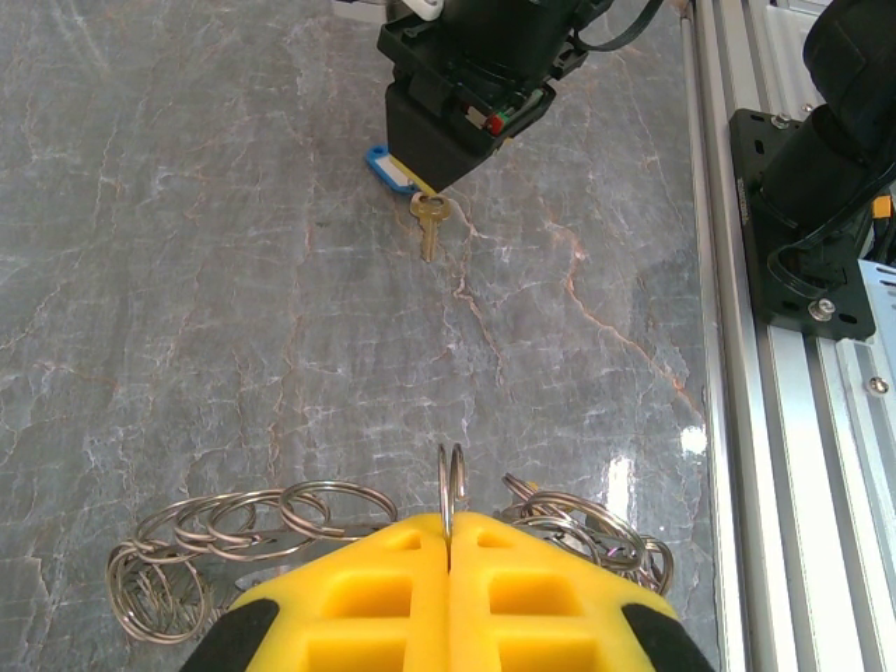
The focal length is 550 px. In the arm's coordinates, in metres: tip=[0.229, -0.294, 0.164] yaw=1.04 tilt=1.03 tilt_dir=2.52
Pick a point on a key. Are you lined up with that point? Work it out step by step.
Key: at (430, 209)
Where the gripper would land if it went straight down: (398, 626)
Gap right in the picture ≈ 0.008 m
Gap up in the picture ≈ 0.221 m
Picture right, in the arm's axes = (cos(yaw), sin(yaw)) = (cos(1.04), sin(1.04)) = (0.506, 0.862)
Picture up, in the arm's axes = (-sin(yaw), cos(yaw)) = (-0.862, 0.506)
Move = gap right × picture right + gap up × picture up = 0.008 × (0.506, 0.862) + 0.221 × (-0.862, 0.506) = (-0.186, 0.119) m
Goal = tip + move = (0.229, -0.294) + (-0.186, 0.119) = (0.043, -0.175) m
Length of the move = √((-0.186)² + 0.119²) = 0.221 m
Lined up (within 0.02 m)? 0.221 ≥ 0.02, so no
